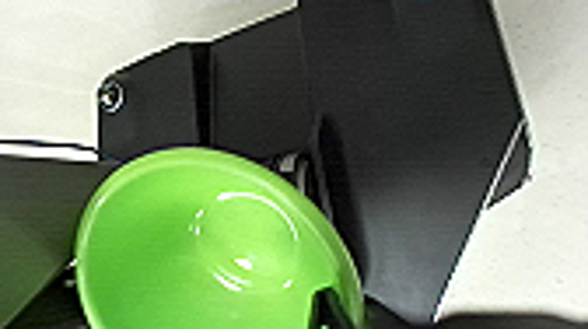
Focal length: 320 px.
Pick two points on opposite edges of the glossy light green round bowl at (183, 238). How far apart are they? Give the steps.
Real size: about 12.4 cm
Endpoints: (78, 238), (337, 238)
Size in pixels = 337 - 78 = 259 px
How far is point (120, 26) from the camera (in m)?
0.94
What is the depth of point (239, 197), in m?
0.16
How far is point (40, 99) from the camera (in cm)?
108.0
